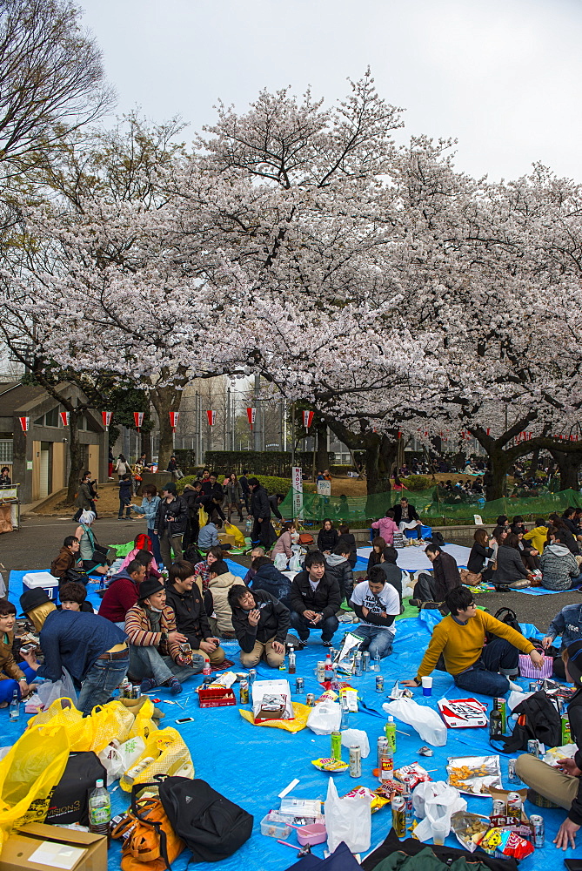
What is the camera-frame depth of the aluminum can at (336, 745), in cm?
505.1
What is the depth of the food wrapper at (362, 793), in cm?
444.1
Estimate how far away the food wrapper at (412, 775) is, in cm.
474.2
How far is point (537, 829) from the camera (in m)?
4.016
